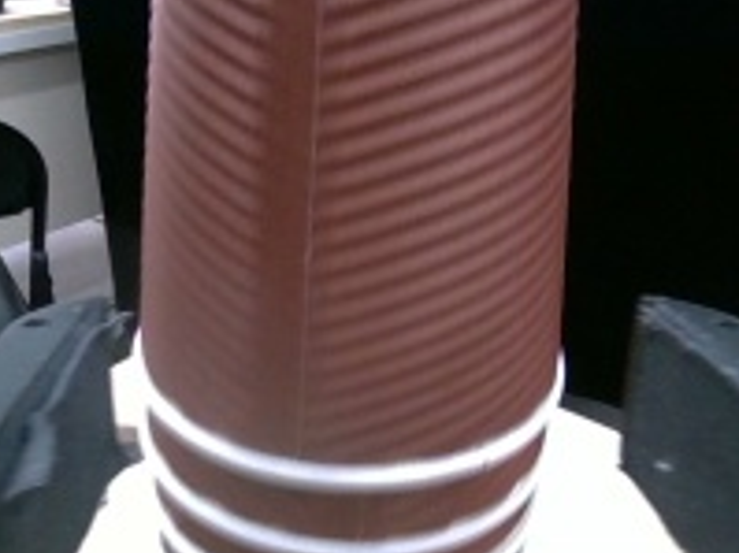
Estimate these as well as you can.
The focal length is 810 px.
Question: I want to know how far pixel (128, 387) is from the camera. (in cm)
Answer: 61.9 cm

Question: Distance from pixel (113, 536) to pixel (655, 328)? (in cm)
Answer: 45.1 cm

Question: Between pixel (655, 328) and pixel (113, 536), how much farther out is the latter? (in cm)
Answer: 37.8 cm

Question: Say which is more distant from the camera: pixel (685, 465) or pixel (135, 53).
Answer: Pixel (135, 53)

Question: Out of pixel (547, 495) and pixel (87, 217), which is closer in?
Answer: Pixel (547, 495)

